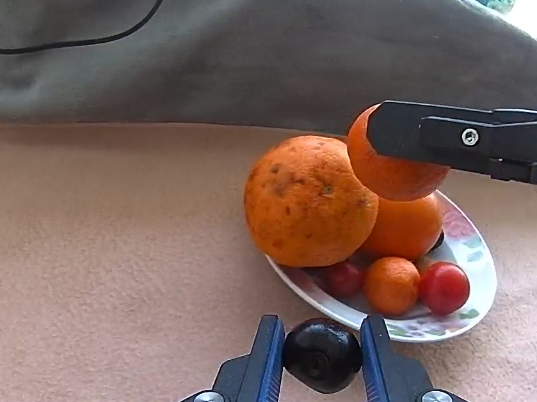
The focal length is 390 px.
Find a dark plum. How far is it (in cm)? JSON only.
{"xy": [322, 362], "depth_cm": 11.0}
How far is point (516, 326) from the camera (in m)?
0.275
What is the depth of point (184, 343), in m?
0.190
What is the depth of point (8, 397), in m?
0.129
